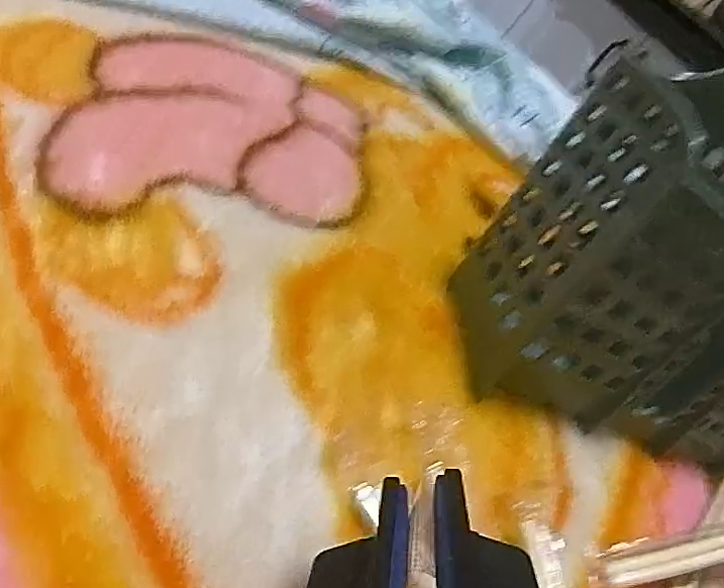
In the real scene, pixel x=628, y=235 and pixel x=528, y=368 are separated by 64 millimeters, point to point.
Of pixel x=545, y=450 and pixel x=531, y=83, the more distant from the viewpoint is pixel x=531, y=83.
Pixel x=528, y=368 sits 217 millimeters from the camera.
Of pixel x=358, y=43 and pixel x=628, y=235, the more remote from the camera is pixel x=358, y=43.
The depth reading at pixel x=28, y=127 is 195 millimeters.
